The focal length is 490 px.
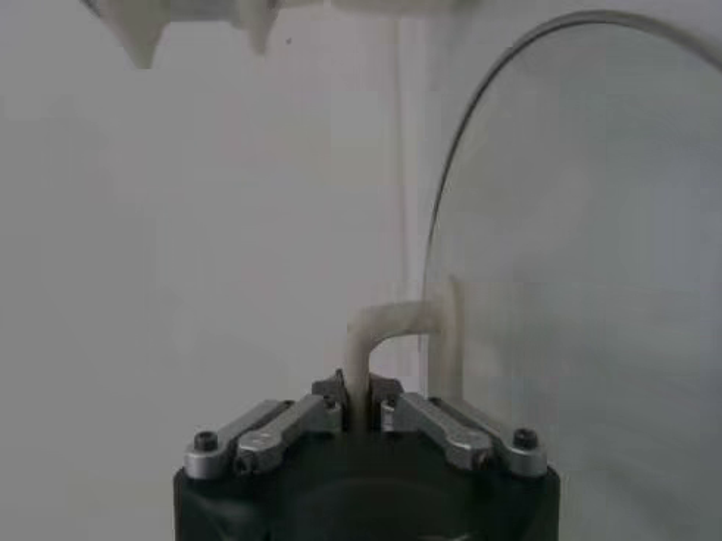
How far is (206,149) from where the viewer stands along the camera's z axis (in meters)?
0.53

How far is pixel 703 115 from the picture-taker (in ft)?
0.51

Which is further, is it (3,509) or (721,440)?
(3,509)

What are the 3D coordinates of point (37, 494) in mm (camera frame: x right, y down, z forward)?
(-352, 244, 496)

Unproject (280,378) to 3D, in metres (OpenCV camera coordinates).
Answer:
(-0.092, 0.121, 0.540)

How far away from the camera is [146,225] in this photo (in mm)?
522

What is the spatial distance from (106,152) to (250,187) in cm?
16.4

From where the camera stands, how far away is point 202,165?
533 millimetres

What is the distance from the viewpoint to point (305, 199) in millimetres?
549

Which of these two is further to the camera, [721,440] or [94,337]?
[94,337]

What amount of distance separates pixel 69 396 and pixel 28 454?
0.251 ft

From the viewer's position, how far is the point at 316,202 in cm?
55.0

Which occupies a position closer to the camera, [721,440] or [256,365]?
[721,440]

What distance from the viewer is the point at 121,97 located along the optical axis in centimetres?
52.1

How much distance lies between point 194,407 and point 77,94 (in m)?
0.37

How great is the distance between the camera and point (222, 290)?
1.751 feet

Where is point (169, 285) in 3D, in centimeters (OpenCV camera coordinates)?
(-21.3, 1.7, 52.5)

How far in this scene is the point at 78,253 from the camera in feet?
1.67

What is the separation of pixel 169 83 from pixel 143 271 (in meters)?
0.21

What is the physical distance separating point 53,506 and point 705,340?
0.61 meters
